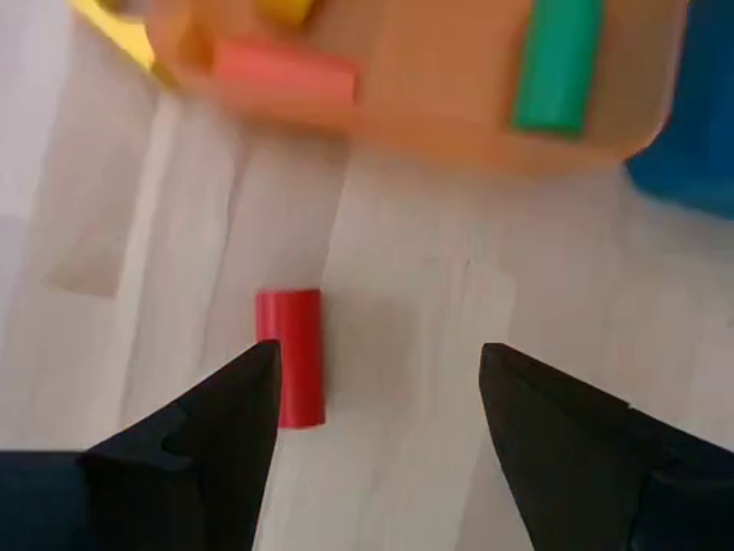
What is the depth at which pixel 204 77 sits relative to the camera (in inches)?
7.89

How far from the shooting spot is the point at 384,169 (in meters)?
0.239

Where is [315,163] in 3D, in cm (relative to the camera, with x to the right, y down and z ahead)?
(-2.5, -5.4, 23.6)

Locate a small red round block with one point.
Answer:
(288, 355)

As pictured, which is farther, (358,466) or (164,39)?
(358,466)

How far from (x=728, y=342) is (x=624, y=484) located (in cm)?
23.9

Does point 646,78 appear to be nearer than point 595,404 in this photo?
No

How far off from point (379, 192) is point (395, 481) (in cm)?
14.0

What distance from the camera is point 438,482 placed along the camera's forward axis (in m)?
0.242

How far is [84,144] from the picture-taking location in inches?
8.89

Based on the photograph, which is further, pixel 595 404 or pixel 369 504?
pixel 369 504

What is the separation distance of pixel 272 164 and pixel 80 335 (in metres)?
0.124

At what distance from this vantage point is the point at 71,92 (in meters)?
0.225

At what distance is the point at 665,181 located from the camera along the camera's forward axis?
229mm

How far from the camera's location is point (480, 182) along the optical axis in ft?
0.798

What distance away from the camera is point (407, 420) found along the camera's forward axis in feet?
0.790

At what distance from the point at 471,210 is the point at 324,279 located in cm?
7.8

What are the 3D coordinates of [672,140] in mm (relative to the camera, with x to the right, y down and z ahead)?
(130, -58, 222)
